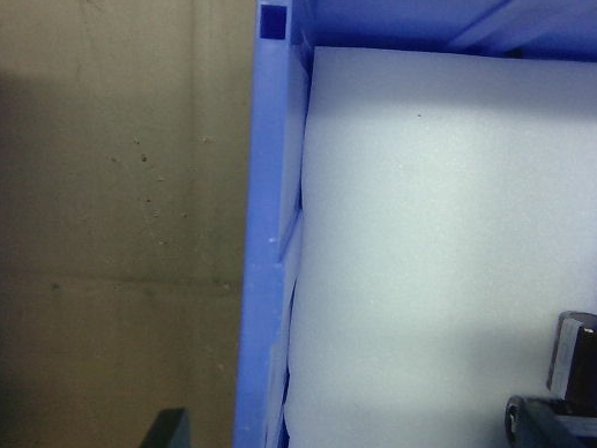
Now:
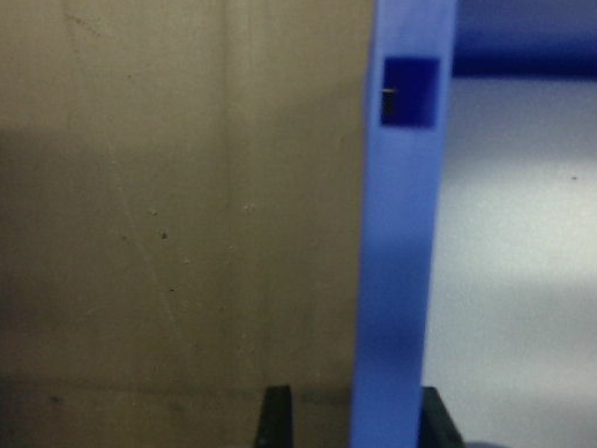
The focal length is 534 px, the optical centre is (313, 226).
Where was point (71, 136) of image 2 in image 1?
[78, 84]
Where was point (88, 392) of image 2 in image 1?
[81, 279]
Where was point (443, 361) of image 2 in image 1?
[340, 247]
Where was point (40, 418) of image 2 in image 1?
[43, 301]
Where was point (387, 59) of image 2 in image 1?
[262, 6]
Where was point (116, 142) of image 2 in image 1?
[111, 89]
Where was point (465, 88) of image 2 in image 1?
[353, 55]
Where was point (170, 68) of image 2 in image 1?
[153, 37]
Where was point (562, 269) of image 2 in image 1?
[419, 182]
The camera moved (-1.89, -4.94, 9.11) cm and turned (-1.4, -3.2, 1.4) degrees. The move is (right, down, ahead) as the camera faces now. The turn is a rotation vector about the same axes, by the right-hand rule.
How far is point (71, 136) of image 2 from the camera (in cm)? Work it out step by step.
Match in image 1: (78, 84)
Lens distortion: small
Without the rotation = (78, 84) rotated by (1.4, 3.2, -1.4) degrees = (108, 79)
Parallax in y = 79 - 136 = -57 px
Pixels from centre = 79 - 226 = -147 px
Depth = (focal length * move down - pixels from centre * move ahead) / parallax = (534 * (-4.94) - (-147) * 9.11) / (-57) = (-2637.96 - (-1339.17)) / (-57) = -1298.79 / (-57) = 22.8 cm
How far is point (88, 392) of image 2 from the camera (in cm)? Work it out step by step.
Match in image 1: (81, 279)
Lens distortion: small
Without the rotation = (81, 279) rotated by (1.4, 3.2, -1.4) degrees = (117, 270)
Parallax in y = 270 - 392 = -122 px
Pixels from centre = 270 - 226 = 44 px
Depth = (focal length * move down - pixels from centre * move ahead) / parallax = (534 * (-4.94) - 44 * 9.11) / (-122) = (-2637.96 - 400.84) / (-122) = -3038.8 / (-122) = 24.9 cm
